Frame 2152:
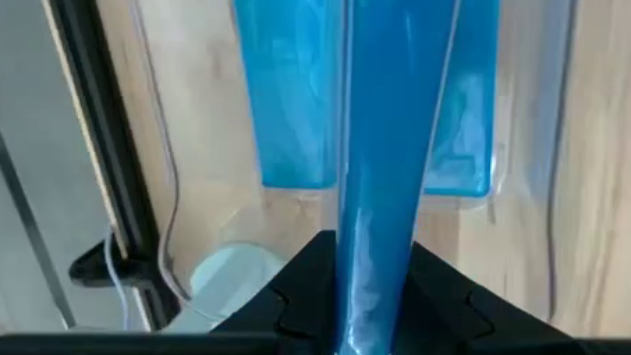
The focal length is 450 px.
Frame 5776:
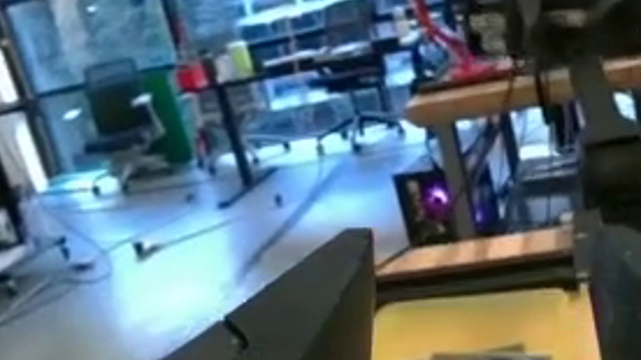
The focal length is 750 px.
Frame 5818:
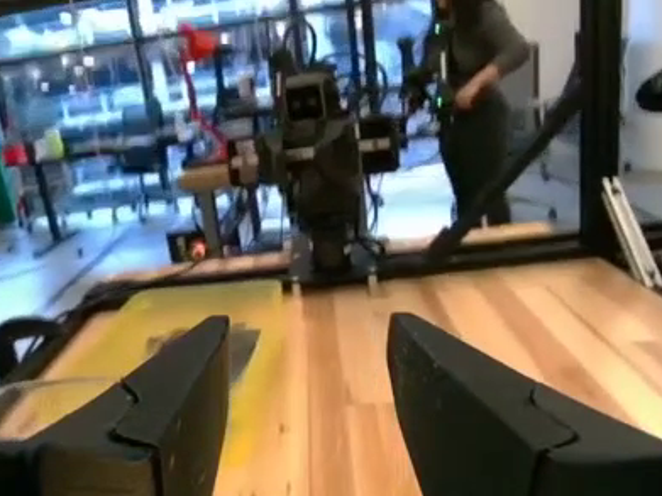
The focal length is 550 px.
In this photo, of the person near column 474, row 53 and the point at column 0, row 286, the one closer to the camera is the person near column 474, row 53.
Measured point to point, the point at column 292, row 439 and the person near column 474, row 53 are two hundred eleven centimetres apart.
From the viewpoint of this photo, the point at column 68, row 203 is four hundred thirty-two centimetres away.
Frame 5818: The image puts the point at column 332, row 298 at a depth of seventy-five centimetres.
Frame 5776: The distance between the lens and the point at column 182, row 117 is five hundred fifteen centimetres.
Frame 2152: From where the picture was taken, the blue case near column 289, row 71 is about twenty-five centimetres away.
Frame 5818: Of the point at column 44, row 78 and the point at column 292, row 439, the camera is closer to the point at column 292, row 439.
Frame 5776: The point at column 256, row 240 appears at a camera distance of three hundred ninety-one centimetres.
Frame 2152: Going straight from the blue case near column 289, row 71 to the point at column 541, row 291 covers twenty centimetres.
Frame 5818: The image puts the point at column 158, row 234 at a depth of four hundred seventeen centimetres.
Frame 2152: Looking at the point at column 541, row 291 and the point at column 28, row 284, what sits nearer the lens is the point at column 541, row 291.
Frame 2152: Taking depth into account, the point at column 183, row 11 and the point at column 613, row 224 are twenty-eight centimetres apart.
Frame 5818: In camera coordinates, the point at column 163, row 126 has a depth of four hundred twenty-eight centimetres.
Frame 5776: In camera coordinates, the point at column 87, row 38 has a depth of five hundred twenty-five centimetres.
